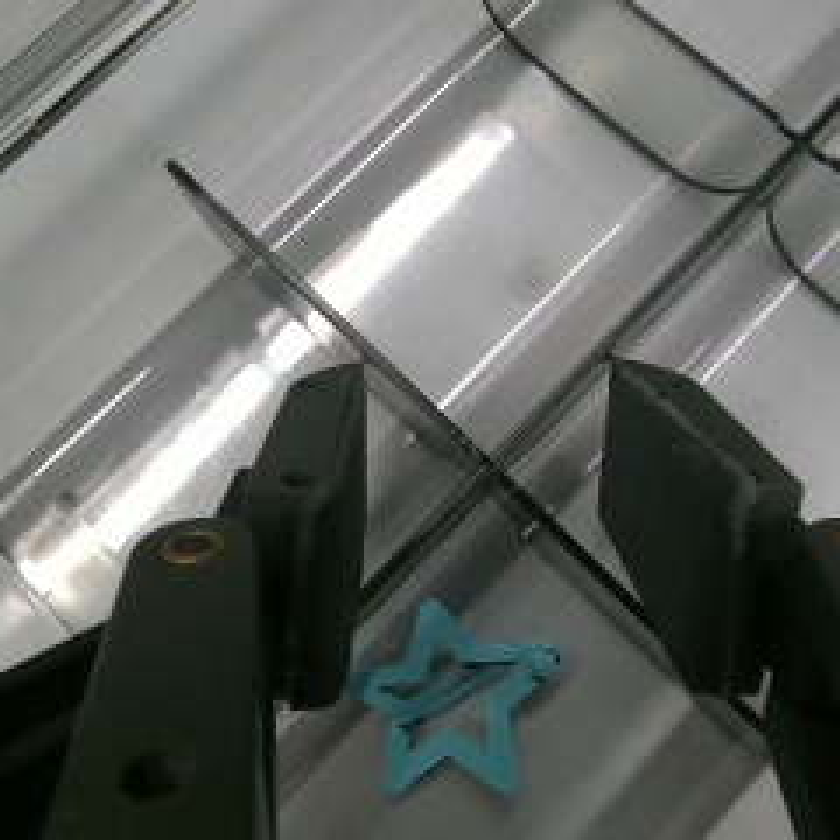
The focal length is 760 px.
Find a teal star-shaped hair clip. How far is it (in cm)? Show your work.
Position in the image: (512, 663)
Endpoints: (419, 780), (467, 630)
Size in the image = √((467 - 419)² + (780 - 630)²) = 157 px
Real size ≈ 2.3 cm
Distance from the camera = focal length × real size / size in the image = 760 × 2.3 / 157 = 11.1 cm
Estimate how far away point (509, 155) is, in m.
0.13
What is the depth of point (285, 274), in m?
0.12
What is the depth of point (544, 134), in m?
0.13
